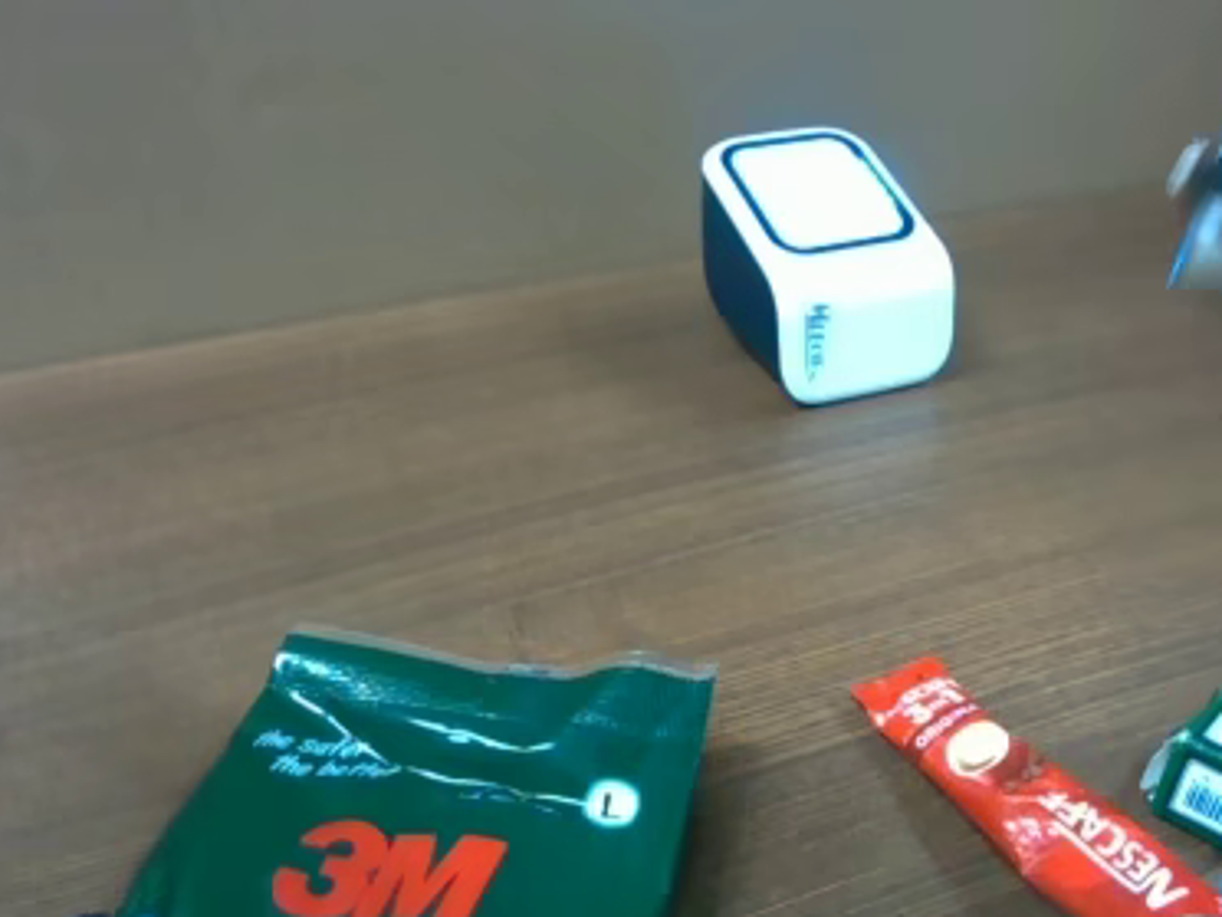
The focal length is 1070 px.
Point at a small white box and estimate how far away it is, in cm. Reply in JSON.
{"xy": [819, 248], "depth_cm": 46.7}
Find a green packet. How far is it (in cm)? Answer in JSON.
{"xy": [399, 902], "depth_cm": 25.6}
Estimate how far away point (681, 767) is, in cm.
28.3
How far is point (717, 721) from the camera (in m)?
0.33
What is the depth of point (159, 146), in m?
0.50
